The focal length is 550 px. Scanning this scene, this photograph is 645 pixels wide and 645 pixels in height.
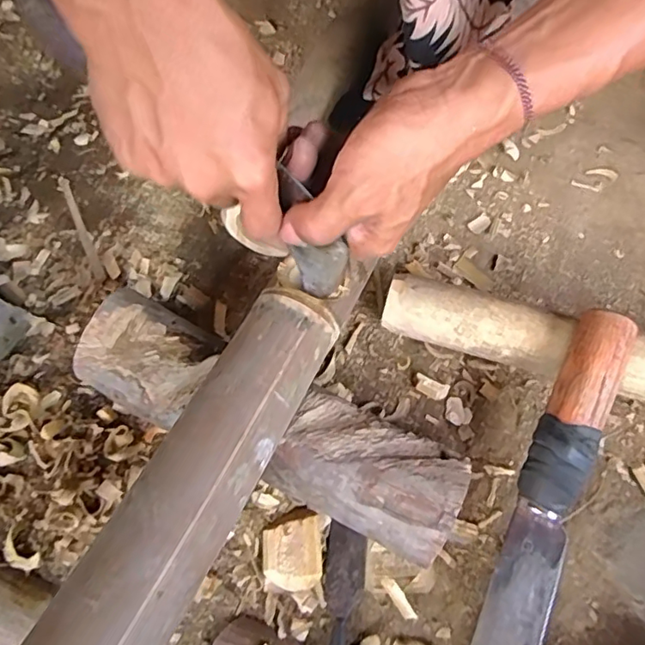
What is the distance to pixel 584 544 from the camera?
0.352 meters

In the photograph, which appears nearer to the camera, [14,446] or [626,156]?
[14,446]

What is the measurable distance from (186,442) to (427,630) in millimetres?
203

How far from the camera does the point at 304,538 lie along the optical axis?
1.179 feet

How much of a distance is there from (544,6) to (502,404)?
26.0 cm

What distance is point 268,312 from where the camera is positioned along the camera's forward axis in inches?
13.23

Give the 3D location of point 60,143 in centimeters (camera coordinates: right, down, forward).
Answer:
(-24.7, -16.8, 52.7)

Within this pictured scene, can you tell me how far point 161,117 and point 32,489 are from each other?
279 millimetres

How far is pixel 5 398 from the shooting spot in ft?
1.309

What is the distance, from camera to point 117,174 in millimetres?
507

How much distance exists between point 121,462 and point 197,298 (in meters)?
0.139

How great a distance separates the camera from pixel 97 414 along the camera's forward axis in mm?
401

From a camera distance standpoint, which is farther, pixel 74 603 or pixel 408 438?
pixel 408 438

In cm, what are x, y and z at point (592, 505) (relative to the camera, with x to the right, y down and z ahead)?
(18.3, 12.4, 36.4)

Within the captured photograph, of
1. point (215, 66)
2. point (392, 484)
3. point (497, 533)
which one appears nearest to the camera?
point (215, 66)

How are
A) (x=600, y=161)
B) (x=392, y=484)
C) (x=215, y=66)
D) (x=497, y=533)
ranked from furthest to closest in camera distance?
(x=600, y=161), (x=497, y=533), (x=392, y=484), (x=215, y=66)

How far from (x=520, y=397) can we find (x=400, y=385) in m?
0.092

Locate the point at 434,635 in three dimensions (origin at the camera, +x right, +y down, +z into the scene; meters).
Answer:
(0.072, 0.201, 0.345)

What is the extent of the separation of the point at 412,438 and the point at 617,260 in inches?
10.17

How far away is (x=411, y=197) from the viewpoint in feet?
0.869

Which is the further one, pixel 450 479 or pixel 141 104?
pixel 450 479

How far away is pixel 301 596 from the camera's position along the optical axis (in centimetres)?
35.6

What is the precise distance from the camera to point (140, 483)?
276 millimetres
